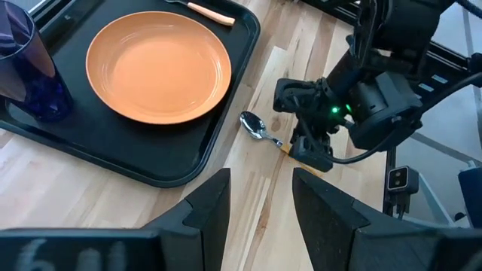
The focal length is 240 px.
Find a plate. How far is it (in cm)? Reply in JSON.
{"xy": [158, 64], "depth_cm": 47.7}
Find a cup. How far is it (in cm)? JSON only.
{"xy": [34, 89], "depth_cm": 31.9}
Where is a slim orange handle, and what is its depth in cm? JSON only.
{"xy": [227, 21], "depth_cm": 55.3}
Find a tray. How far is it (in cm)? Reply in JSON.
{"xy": [156, 153], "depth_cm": 41.2}
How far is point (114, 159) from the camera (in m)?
0.39
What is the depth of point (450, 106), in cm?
209.3
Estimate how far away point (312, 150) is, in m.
0.34
